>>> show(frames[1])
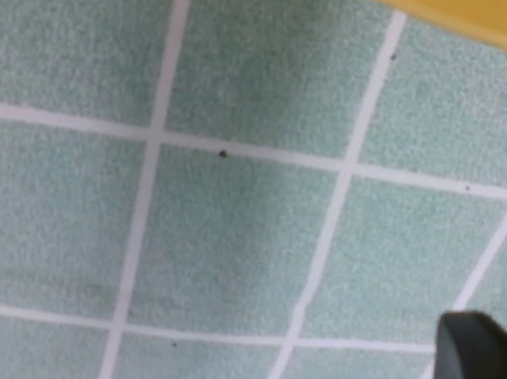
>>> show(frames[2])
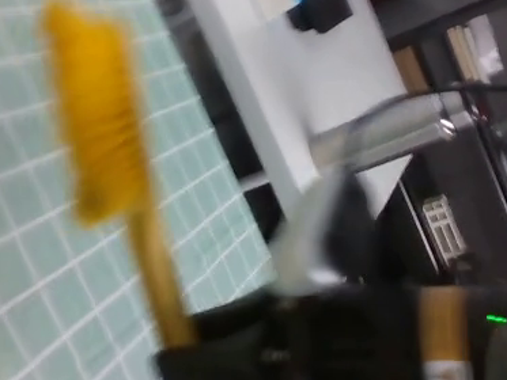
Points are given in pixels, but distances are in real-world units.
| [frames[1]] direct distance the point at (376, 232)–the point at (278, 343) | 4.0 cm |
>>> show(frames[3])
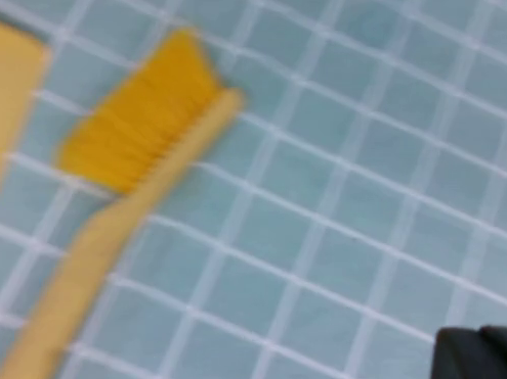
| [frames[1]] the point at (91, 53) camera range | 14.1 cm |
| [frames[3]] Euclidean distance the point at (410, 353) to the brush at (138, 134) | 20.1 cm |
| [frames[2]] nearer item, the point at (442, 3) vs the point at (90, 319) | the point at (90, 319) |
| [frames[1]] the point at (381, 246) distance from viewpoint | 17.4 cm |
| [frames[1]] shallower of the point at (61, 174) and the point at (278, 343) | the point at (61, 174) |
